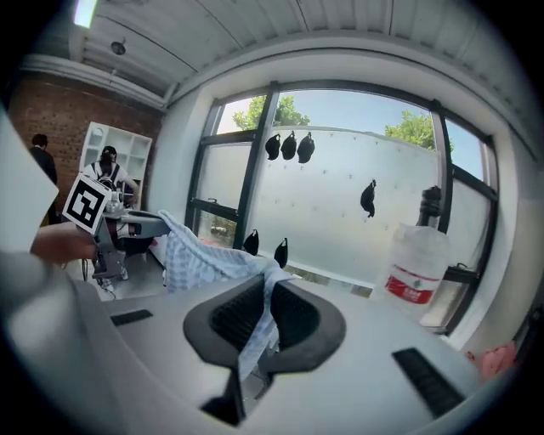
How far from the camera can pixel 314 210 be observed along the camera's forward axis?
1004mm

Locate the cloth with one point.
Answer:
(205,259)

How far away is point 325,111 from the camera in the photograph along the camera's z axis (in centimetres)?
93.2

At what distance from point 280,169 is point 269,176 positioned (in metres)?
0.114

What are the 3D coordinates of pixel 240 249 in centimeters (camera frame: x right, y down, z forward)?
(-27.7, 34.7, 122.2)

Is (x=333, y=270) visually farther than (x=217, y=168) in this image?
No

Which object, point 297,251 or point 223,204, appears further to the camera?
point 223,204

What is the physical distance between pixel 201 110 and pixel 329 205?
6.293ft

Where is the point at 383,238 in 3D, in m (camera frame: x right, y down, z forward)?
(0.876, 0.185, 0.780)

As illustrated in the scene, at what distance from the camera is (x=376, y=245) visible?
0.802 meters

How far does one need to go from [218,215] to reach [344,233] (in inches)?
48.64

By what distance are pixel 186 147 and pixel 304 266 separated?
1.872 m

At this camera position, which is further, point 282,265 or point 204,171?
point 204,171

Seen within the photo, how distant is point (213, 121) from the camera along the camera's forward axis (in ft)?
4.864

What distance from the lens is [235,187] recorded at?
128.4 cm

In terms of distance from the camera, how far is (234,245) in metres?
1.217

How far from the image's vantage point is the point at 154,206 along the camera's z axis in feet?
5.103

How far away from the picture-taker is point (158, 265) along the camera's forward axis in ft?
5.020
